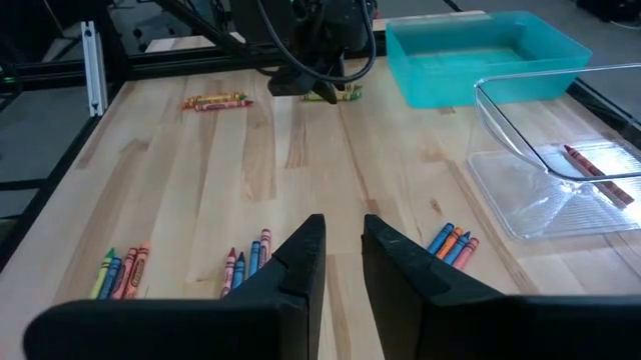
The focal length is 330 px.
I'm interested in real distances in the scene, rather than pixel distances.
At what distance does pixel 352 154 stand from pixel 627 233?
0.292 meters

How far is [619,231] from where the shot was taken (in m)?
0.318

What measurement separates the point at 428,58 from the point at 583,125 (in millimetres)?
267

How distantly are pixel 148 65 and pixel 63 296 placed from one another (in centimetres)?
44.6

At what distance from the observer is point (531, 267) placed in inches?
11.68

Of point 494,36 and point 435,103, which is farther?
point 494,36

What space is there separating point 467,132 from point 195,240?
0.367 metres

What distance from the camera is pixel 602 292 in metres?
0.277

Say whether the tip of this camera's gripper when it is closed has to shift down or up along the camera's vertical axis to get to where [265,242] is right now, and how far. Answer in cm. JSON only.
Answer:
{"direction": "down", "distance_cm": 4.5}

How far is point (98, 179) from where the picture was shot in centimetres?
41.0

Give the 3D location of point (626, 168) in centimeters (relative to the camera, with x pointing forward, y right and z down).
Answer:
(37.7, 36.0, -1.2)

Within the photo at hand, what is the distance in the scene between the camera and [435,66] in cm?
57.3

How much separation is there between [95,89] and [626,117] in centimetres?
77.0

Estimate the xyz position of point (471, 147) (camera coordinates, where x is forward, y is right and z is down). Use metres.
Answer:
(0.418, 0.196, -0.041)

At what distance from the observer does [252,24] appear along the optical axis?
1.013ft

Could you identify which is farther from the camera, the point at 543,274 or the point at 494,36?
the point at 494,36

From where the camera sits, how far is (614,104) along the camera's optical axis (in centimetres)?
44.3

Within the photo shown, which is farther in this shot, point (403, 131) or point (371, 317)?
point (403, 131)

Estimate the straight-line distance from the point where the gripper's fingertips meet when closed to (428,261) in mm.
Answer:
38

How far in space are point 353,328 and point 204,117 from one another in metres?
0.377

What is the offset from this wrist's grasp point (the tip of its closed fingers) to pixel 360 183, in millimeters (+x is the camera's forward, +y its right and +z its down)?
(274, 38, -13)

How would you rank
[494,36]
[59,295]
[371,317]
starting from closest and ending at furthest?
[371,317] < [59,295] < [494,36]

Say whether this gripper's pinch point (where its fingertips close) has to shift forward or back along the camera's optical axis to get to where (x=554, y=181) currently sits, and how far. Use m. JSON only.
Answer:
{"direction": "forward", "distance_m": 0.141}

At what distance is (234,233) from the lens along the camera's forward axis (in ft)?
1.120

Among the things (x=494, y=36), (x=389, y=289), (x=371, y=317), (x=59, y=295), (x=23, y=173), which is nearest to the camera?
(x=389, y=289)

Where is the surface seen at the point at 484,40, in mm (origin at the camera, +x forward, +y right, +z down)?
(594, 305, -255)

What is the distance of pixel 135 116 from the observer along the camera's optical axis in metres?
0.512
